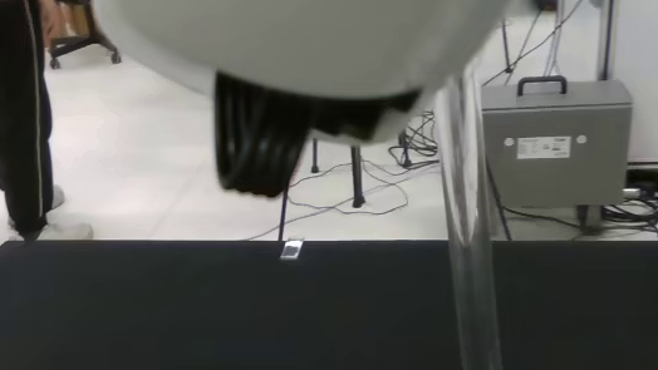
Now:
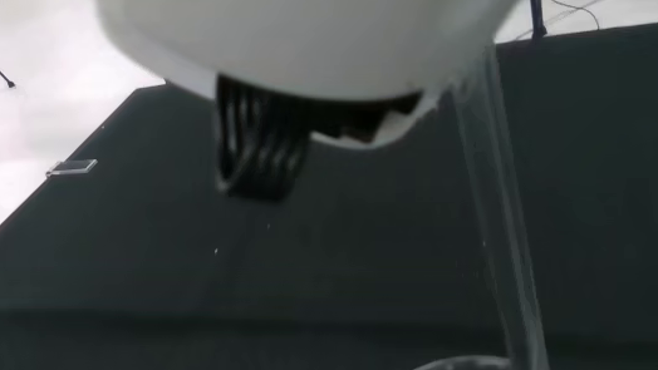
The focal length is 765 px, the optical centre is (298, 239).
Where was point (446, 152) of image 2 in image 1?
[275, 329]
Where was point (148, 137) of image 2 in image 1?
[19, 289]
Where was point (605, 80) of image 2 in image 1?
[393, 283]
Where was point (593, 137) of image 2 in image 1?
[381, 328]
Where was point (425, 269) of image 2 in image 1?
out of view
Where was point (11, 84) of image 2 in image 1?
out of view
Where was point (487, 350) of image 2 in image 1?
out of view
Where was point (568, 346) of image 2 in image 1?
out of view
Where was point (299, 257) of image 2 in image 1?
out of view
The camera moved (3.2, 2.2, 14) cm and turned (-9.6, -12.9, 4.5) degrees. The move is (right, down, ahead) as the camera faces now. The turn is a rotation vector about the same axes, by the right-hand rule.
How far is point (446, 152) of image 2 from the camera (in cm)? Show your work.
Same point in image 1: (275, 329)
Lens distortion: small
Corrected for the turn = (275, 329) rotated by (9.6, 12.9, -4.5) degrees = (451, 195)
Parallax in y = 195 - 152 = 43 px
Pixels from centre = 195 - 239 = -44 px
Depth = (focal length × move down - pixels from centre × move ahead) / parallax = (765 × 2.2 - (-44) × 14) / 43 = (1683 - (-616)) / 43 = 2299 / 43 = 53.5 cm
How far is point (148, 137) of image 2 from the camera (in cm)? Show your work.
Same point in image 1: (19, 289)
Lens distortion: small
Corrected for the turn = (19, 289) rotated by (9.6, 12.9, -4.5) degrees = (202, 175)
Parallax in x = 202 - 148 = 54 px
Pixels from centre = 202 - 298 = -96 px
Depth = (focal length × move right - pixels from centre × move ahead) / parallax = (765 × 3.2 - (-96) × 14) / 54 = (2448 - (-1344)) / 54 = 3792 / 54 = 70.2 cm
